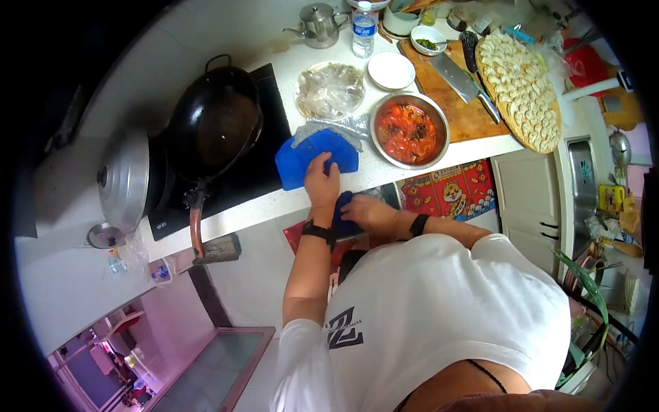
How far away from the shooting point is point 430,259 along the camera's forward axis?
0.261 meters

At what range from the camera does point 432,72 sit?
1.594 feet

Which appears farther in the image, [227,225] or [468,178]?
[468,178]

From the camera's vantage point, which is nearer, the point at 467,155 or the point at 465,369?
the point at 465,369

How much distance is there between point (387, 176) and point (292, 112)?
34.4 cm

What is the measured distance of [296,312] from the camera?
1.191 feet

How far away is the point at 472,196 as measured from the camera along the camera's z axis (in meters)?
1.297

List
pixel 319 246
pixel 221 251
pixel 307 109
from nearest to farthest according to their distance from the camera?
pixel 319 246 < pixel 307 109 < pixel 221 251

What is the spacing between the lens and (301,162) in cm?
57.5

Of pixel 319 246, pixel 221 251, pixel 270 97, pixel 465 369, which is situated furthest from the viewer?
pixel 221 251

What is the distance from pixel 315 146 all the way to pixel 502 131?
630 mm

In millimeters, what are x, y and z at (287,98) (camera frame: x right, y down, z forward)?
(-150, -380, 564)

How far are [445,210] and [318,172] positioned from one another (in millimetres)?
1178

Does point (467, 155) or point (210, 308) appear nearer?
point (467, 155)

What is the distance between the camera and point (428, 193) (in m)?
1.336

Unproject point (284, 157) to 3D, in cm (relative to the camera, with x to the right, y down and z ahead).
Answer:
(-14.8, -18.3, 57.6)

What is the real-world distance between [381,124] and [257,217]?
0.459m

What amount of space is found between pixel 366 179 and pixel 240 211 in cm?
40.7

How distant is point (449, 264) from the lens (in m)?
0.237

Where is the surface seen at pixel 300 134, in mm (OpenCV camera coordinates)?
(-96, -233, 533)

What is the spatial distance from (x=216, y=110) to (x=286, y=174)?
325mm

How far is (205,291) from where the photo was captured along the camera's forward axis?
5.316ft

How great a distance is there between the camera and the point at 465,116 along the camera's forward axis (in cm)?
50.5
